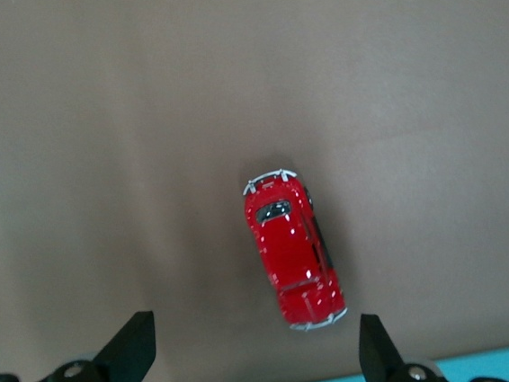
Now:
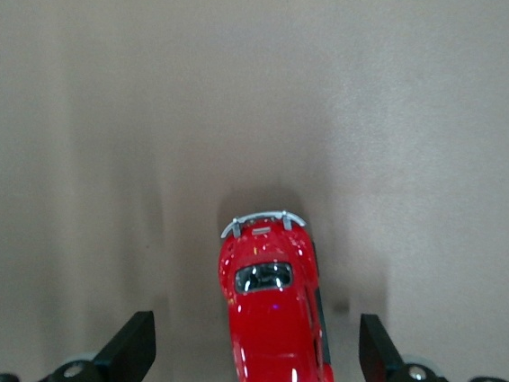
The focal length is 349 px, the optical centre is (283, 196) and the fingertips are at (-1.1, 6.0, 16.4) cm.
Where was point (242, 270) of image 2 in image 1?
[259, 210]
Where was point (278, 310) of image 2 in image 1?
[285, 230]
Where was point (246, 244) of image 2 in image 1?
[259, 194]
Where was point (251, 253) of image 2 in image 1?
[263, 198]
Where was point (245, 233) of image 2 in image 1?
[258, 189]
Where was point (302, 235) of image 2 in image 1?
[295, 183]
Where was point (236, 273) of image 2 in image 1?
[255, 213]
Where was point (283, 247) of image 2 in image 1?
[283, 191]
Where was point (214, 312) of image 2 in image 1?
[249, 248]
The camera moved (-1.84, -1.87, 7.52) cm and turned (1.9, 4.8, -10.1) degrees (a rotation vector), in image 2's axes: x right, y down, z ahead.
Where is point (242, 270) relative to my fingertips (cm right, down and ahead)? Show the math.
Match in image 1: (259, 210)
Lens distortion: small
Corrected for the turn = (259, 210) rotated by (-1.9, -4.8, 10.1) degrees = (226, 215)
Shift in y = 215 - 270 = -55 px
Pixels from centre = 215 - 196 = 19 px
Depth = (focal length * move down - pixels from centre * move ahead) / shift = (349 * (-1.87) - 19 * 7.52) / (-55) = (-652.63 - 142.88) / (-55) = -795.51 / (-55) = 14.5 cm
Right of the camera = (x - centre x) * depth / focal length = (242 - 283) * 14.5 / 349 = -1.7 cm
Down from the camera = (y - centre y) * depth / focal length = (270 - 196) * 14.5 / 349 = 3.1 cm
Offset = (right, down, depth) - fingertips = (-1.7, 3.1, 14.5) - (-1.1, 6.0, 16.4) = (-0.6, -2.9, -1.9) cm
Would the fingertips close on that exact spot? no
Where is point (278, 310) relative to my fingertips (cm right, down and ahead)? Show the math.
Match in image 1: (285, 230)
Lens distortion: small
Corrected for the turn = (285, 230) rotated by (-1.9, -4.8, 10.1) degrees = (249, 239)
Shift in y = 239 - 310 = -71 px
Pixels from centre = 239 - 196 = 43 px
Depth = (focal length * move down - pixels from centre * move ahead) / shift = (349 * (-1.87) - 43 * 7.52) / (-71) = (-652.63 - 323.36) / (-71) = -975.99 / (-71) = 13.7 cm
Right of the camera = (x - centre x) * depth / focal length = (278 - 283) * 13.7 / 349 = -0.2 cm
Down from the camera = (y - centre y) * depth / focal length = (310 - 196) * 13.7 / 349 = 4.5 cm
Offset = (right, down, depth) - fingertips = (-0.2, 4.5, 13.7) - (-1.1, 6.0, 16.4) = (0.9, -1.5, -2.7) cm
Would the fingertips close on that exact spot? maybe
